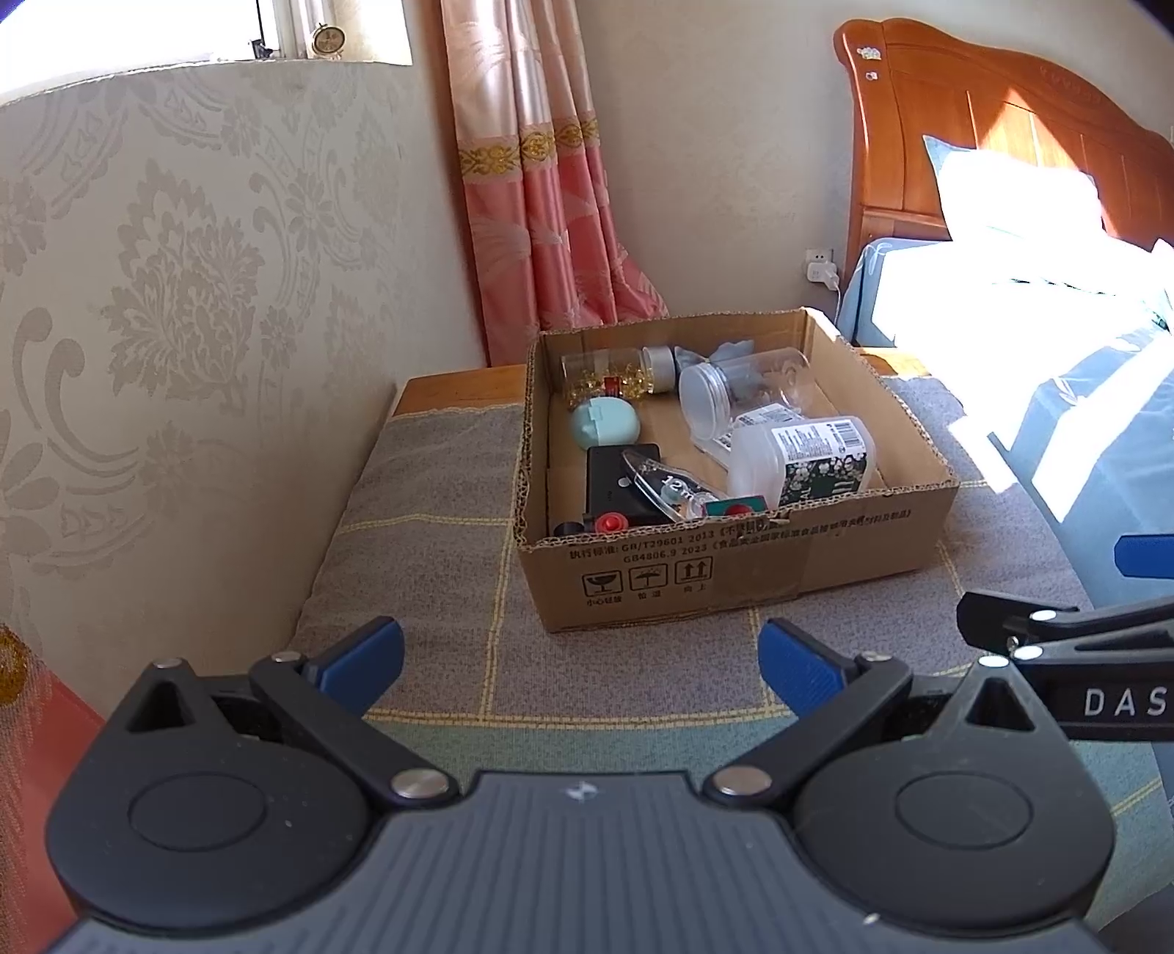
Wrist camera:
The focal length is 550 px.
Q1. What is the Euclidean distance between the mint green case at (606, 425) and the open cardboard box at (734, 573) (centimetres)?
A1. That's roughly 16 centimeters.

Q2. What is the Euclidean distance between the mat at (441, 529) and the white labelled bottle at (804, 459) (centimetres)?
A2. That's roughly 24 centimeters.

Q3. How wide is the mint green case, so I know how far to open the claw (centimetres)?
A3. Close to 5 centimeters.

Q4. Looking at this photo, what's the depth of the pink curtain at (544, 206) (centimetres)?
A4. 81 centimeters, roughly.

Q5. For the mint green case and the white labelled bottle, which is farther from the camera?
A5. It would be the mint green case.

